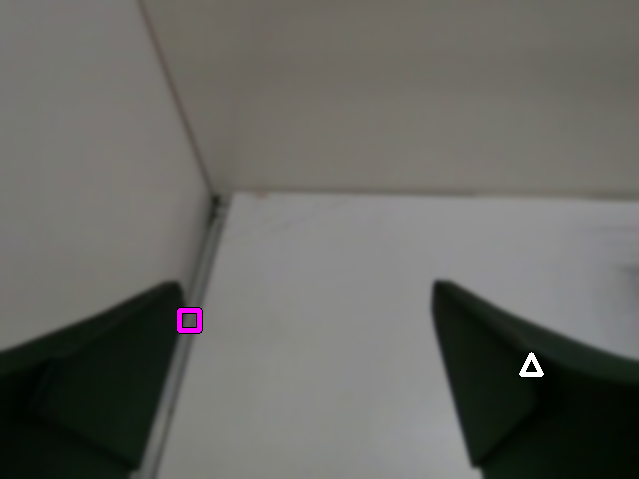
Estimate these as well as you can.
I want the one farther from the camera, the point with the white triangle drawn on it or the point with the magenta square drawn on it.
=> The point with the magenta square drawn on it
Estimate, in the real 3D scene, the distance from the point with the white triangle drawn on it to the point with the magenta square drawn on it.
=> 0.662 m
